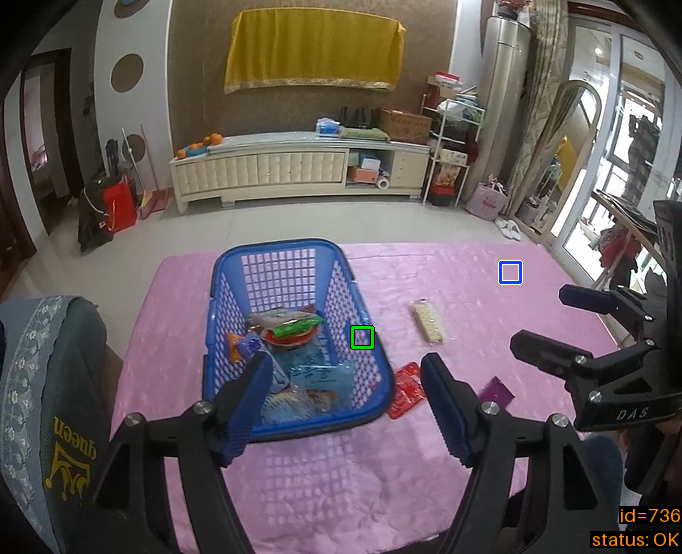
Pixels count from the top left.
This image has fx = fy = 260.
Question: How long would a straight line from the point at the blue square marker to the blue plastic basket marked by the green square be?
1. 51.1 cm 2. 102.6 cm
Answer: 1

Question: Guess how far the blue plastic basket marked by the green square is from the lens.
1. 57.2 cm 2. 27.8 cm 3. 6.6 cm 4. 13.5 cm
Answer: 2

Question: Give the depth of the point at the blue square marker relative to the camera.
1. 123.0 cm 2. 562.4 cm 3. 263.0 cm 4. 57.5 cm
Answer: 4

